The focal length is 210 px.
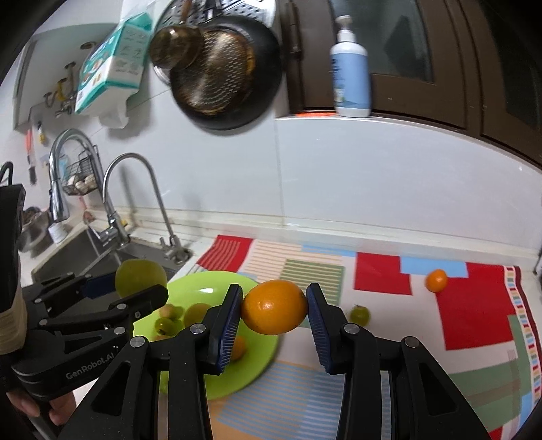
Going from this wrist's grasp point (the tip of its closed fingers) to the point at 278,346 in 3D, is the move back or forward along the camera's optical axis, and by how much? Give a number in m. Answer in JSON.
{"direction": "forward", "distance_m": 0.114}

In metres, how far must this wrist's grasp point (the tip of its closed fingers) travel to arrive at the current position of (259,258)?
0.270

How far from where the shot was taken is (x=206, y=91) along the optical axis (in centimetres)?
27.4

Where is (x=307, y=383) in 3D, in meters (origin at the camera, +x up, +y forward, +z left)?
(-0.174, 0.194, -0.039)

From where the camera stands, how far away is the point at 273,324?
98 mm

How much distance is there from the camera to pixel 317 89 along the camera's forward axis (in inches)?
12.51

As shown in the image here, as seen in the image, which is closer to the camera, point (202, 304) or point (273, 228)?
point (202, 304)

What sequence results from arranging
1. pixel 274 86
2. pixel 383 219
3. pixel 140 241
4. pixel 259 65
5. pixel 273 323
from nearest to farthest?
1. pixel 273 323
2. pixel 259 65
3. pixel 274 86
4. pixel 383 219
5. pixel 140 241

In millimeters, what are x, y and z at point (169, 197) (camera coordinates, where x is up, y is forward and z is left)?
(92, 495, 276)

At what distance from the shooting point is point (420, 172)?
0.274 metres

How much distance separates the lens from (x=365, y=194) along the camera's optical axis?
13.08 inches

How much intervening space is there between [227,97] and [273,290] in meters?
0.305

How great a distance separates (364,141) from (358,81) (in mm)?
103

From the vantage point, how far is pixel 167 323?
24.8 cm

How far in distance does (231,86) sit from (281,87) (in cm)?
8.2

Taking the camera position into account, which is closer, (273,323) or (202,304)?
(273,323)

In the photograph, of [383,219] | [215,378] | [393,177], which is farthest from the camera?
[383,219]

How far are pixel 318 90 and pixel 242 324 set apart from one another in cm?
41.7

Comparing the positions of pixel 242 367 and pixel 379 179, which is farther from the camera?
pixel 379 179

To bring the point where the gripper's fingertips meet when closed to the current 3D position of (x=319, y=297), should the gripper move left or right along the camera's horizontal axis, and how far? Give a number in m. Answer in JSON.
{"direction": "right", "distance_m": 0.021}

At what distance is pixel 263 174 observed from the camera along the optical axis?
0.378 metres

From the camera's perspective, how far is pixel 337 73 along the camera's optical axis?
0.815 feet

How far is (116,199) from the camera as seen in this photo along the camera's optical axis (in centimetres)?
60.2

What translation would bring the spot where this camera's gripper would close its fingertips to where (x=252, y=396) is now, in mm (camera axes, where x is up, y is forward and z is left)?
(-149, 54, 25)

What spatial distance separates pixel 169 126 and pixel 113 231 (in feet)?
1.161

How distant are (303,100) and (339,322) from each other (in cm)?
39.2

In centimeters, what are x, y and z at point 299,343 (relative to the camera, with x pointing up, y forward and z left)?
(-14.4, 24.3, -3.3)
